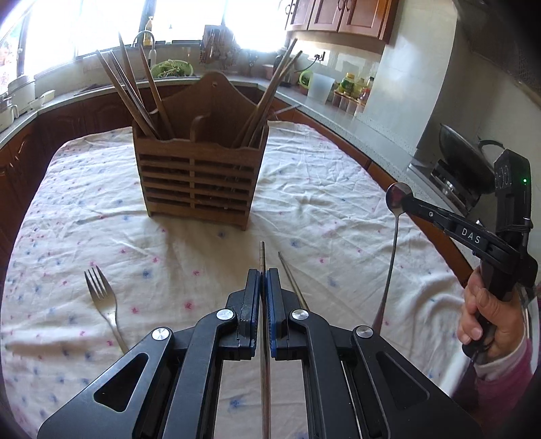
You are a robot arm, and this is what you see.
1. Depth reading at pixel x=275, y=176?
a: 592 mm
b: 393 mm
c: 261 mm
b: 393 mm
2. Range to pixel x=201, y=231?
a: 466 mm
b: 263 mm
b: 263 mm
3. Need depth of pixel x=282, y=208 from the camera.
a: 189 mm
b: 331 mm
b: 331 mm
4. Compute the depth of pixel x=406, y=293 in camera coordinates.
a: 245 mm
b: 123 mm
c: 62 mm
a: 245 mm
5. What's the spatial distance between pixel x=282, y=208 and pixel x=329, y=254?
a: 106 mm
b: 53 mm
a: 106 mm
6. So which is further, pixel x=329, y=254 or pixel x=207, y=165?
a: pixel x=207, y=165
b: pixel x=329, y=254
b: pixel x=329, y=254
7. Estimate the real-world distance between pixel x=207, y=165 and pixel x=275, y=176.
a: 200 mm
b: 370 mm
a: 200 mm
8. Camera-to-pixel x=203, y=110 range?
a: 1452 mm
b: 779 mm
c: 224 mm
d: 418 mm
c: 224 mm
